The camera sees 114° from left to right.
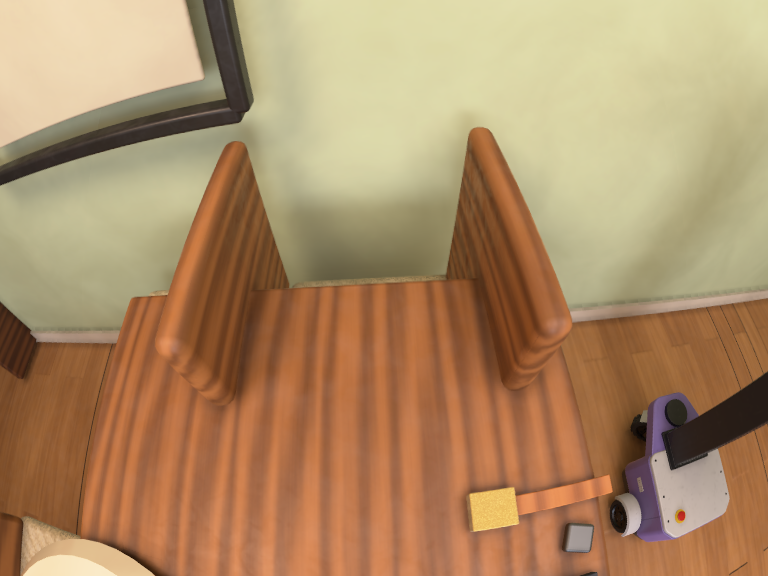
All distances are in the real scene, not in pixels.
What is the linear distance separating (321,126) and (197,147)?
0.302 m

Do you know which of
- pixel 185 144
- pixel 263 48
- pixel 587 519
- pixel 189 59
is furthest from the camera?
pixel 185 144

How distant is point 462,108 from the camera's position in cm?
76.2

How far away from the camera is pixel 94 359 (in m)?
1.425

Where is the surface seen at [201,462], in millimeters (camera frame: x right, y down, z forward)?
(-282, 269, 506)

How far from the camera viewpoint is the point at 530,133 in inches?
32.00

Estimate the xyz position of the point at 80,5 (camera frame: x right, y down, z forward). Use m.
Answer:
(-0.532, -0.496, 0.390)

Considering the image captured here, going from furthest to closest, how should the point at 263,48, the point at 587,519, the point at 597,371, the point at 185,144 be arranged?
the point at 597,371 → the point at 185,144 → the point at 263,48 → the point at 587,519

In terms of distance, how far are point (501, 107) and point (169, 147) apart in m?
0.772

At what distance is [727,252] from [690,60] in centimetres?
105.5

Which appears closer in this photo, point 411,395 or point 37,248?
point 411,395

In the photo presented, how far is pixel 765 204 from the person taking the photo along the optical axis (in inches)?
38.02

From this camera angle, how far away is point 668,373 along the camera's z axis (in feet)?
4.420

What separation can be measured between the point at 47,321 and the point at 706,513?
9.149ft

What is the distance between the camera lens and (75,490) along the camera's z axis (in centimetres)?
106.0

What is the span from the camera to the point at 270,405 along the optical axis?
0.566 metres

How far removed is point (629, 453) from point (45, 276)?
2.362m

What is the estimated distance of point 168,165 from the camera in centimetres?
81.5

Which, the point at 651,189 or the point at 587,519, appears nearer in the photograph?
the point at 587,519

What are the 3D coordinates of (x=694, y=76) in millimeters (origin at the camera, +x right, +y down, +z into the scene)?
(773, -527, 632)

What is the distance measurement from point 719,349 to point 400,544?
1910 millimetres

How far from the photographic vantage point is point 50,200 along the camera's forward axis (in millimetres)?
826

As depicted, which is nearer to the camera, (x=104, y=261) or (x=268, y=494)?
(x=268, y=494)
